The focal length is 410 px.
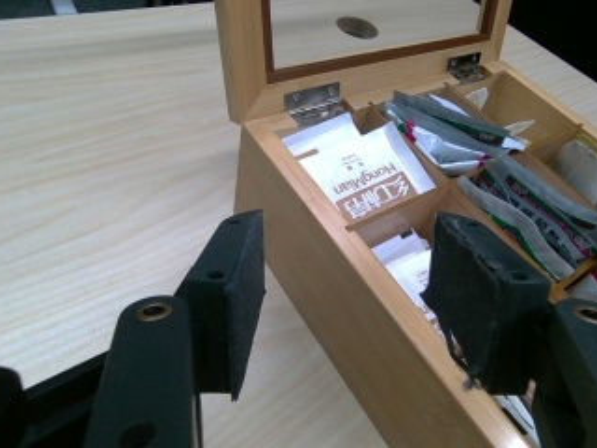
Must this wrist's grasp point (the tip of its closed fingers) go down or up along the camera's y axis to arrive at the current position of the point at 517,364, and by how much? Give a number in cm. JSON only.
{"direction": "down", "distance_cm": 1.9}

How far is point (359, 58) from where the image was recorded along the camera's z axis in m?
0.238

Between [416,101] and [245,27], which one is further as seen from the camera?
[416,101]

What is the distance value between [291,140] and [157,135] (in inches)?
5.10

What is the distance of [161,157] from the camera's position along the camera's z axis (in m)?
0.284

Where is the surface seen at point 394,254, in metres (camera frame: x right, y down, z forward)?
(0.049, 0.016, 0.203)

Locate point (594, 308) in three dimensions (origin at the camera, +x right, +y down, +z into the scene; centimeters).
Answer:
(5.0, 1.4, 6.6)

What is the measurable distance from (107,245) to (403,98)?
0.191 meters

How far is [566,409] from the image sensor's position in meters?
0.064

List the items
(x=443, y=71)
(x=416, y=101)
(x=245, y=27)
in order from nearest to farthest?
(x=245, y=27) → (x=416, y=101) → (x=443, y=71)

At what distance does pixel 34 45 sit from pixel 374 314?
35.1 cm

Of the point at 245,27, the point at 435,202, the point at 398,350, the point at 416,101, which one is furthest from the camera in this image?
the point at 416,101

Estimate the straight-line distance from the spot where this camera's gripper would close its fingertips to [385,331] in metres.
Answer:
0.063

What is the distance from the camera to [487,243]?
8.5 centimetres

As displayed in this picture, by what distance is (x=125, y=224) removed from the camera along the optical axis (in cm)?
24.6

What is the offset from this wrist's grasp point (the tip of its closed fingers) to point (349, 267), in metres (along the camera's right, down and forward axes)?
(0.007, 0.011, 0.054)

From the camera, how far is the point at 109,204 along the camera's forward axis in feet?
0.831

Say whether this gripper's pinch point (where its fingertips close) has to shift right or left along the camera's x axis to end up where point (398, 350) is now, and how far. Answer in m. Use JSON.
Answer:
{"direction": "right", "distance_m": 0.025}

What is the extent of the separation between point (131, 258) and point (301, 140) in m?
0.116

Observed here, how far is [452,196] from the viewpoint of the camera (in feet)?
0.683

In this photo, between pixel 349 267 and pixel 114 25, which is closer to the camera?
pixel 349 267

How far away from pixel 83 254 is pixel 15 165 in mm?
84

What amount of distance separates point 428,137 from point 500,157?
0.134 ft

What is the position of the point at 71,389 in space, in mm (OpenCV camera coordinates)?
(-36, 26, 65)

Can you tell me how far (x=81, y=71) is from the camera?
0.327 m

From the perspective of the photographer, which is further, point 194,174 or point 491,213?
point 194,174

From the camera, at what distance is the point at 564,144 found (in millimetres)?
267
